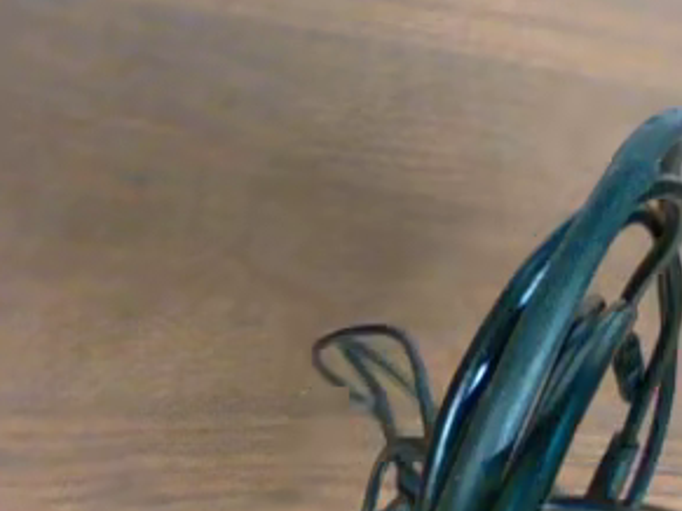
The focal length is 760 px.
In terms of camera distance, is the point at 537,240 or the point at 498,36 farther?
the point at 498,36

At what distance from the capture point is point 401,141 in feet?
1.431

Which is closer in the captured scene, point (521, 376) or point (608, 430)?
point (521, 376)

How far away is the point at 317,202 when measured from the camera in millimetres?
412

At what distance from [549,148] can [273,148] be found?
163 mm

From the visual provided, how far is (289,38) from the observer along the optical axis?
0.459 metres

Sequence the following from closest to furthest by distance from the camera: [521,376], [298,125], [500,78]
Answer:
1. [521,376]
2. [298,125]
3. [500,78]

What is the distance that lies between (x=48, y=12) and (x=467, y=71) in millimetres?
235

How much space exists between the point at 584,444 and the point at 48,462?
246mm

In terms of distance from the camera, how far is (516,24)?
19.32 inches

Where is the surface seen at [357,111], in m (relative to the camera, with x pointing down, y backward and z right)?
(-0.082, -0.442, 0.011)

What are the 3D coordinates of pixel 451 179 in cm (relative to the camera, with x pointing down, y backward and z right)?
(-4.3, -42.9, 6.4)

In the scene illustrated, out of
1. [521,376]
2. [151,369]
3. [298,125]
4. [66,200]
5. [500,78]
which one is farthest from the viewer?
[500,78]

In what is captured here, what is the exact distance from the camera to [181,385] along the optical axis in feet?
1.182

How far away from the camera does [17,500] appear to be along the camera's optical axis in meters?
0.331

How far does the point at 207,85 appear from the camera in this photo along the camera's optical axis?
43.6cm

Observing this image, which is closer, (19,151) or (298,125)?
(19,151)

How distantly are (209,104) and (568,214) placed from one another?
8.21 inches

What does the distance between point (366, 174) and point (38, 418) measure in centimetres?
19.8

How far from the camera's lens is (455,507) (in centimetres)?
7.7

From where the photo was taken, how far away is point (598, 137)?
1.500ft

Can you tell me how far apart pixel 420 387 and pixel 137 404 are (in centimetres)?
12.6

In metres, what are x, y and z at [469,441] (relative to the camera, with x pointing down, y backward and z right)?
(0.020, -0.079, 0.014)
